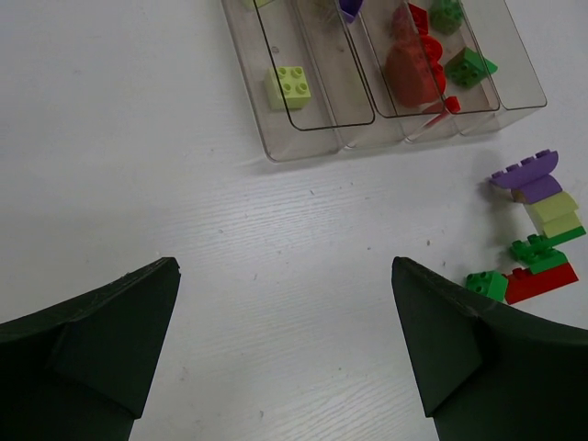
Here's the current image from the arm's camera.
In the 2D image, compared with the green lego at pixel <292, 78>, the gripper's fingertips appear lower.
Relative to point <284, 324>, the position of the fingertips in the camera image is higher.
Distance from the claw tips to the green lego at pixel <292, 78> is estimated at 0.226 metres.
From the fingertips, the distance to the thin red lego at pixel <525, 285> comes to 0.303 metres.
